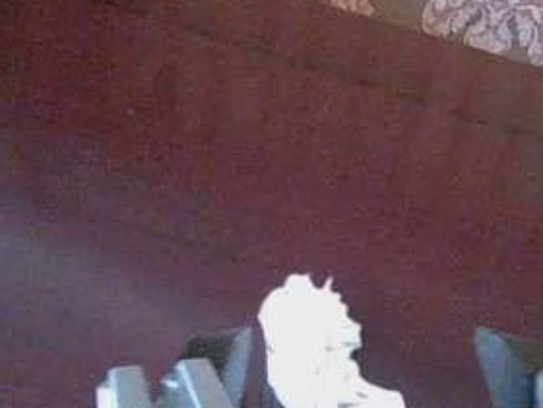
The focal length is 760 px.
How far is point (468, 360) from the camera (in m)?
0.245
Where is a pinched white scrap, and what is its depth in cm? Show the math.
Location: (309, 327)
Opposite edges: (273, 391), (359, 339)
Apparent span = √((359 - 273)² + (391 - 339)²) = 100 px
True span ≈ 3.2 cm
Depth = focal length · true span / apparent span = 760 · 3.2 / 100 = 24.3 cm
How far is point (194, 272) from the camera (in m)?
0.264
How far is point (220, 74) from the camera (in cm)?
37.3
